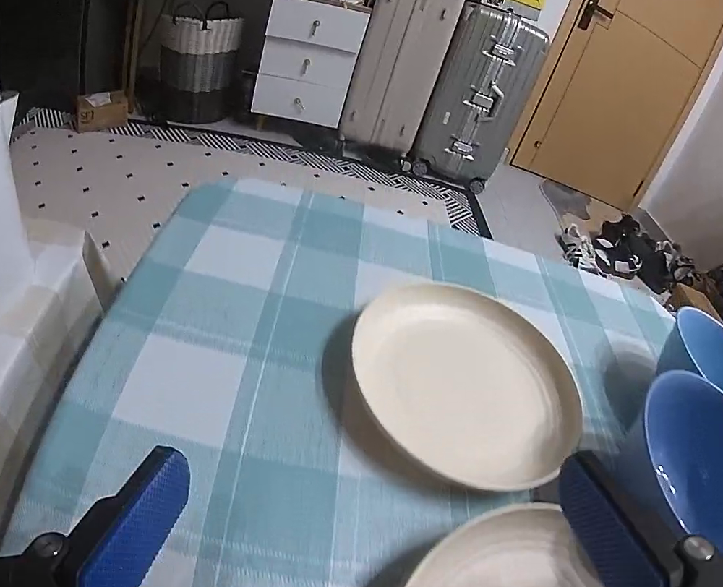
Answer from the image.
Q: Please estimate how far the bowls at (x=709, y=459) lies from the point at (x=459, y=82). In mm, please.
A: 1752 mm
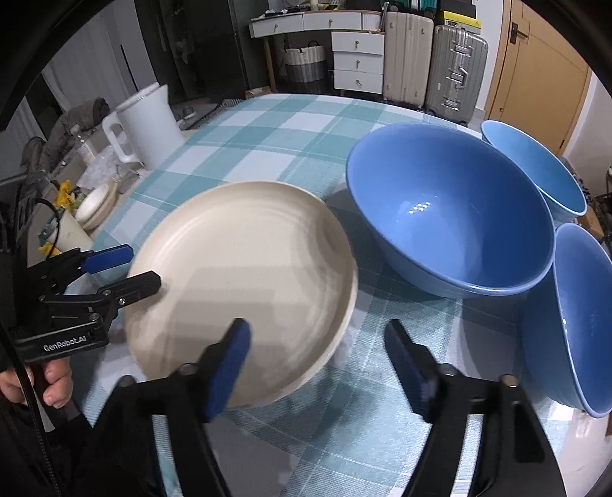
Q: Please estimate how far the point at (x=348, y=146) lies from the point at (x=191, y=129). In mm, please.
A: 1965 mm
